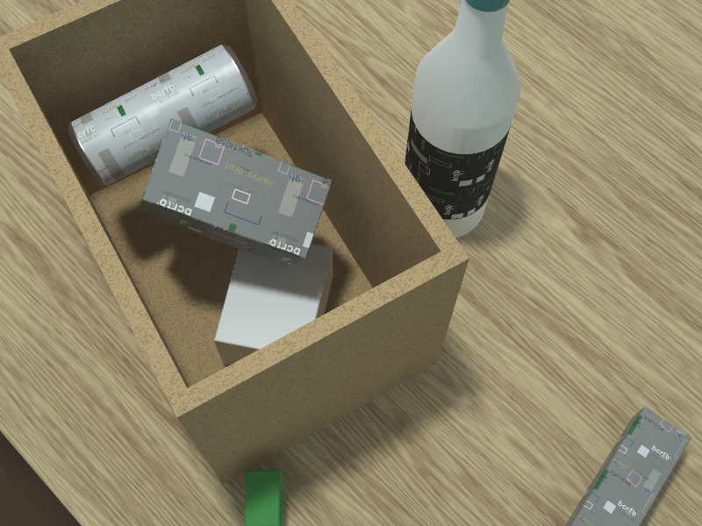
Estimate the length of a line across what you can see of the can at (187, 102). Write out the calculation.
Actual size ~ 13.3 cm
Opposite edges: (82, 157), (245, 73)
Size in pixels = sqrt((245 - 82)**2 + (157 - 73)**2) = 183 px
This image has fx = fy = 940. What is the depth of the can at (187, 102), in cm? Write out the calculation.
Depth = focal length * actual size / size in pixels = 940 * 13.3 / 183 = 68.3 cm
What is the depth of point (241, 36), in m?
0.760
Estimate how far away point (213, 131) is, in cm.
85.6
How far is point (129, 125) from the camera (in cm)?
67.3
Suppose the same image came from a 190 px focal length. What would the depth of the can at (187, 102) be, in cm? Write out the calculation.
Depth = focal length * actual size / size in pixels = 190 * 13.3 / 183 = 13.8 cm
